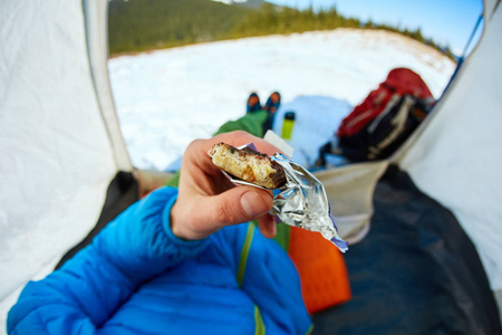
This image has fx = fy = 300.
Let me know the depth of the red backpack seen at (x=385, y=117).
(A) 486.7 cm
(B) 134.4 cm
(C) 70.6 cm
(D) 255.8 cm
(B) 134.4 cm
